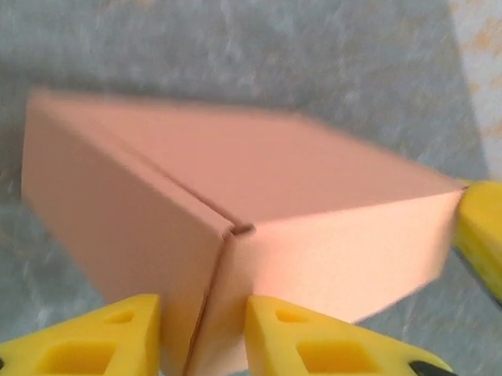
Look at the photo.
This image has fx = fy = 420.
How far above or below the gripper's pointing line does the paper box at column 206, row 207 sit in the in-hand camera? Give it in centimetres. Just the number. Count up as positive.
2.4
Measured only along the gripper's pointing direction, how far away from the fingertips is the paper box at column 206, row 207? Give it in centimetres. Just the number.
0.7
